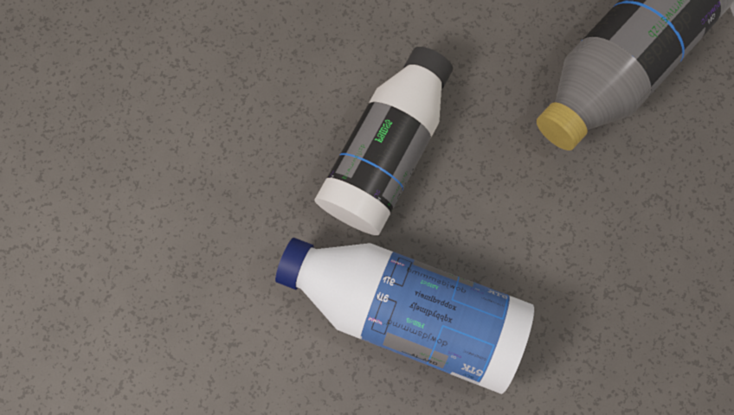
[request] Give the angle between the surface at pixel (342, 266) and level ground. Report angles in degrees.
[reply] Approximately 30°
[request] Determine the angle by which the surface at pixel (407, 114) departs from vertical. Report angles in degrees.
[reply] Approximately 76°
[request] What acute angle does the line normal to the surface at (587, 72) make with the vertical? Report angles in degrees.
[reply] Approximately 37°
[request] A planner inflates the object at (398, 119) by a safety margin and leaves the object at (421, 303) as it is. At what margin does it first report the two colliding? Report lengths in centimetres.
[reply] Approximately 0.9 cm
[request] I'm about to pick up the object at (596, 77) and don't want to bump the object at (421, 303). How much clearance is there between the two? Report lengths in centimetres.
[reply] Approximately 10.4 cm
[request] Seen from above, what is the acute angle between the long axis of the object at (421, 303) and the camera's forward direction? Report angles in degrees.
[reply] Approximately 64°
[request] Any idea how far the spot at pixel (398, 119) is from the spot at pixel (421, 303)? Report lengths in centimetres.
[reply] Approximately 11.6 cm
